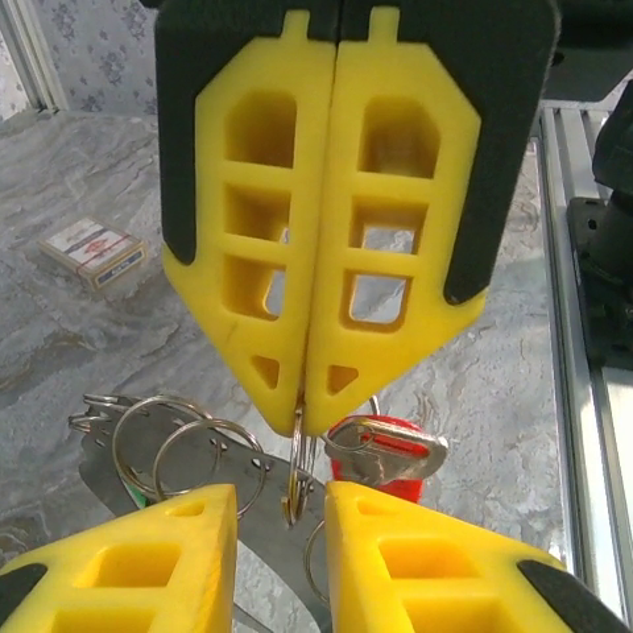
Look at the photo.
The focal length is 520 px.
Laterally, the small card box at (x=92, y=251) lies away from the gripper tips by 16.1 centimeters to the left.
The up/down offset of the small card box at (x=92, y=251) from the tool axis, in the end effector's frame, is 7.2 centimeters down.
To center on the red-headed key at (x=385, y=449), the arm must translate right.
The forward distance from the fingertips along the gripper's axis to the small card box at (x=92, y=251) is 36.4 centimeters.
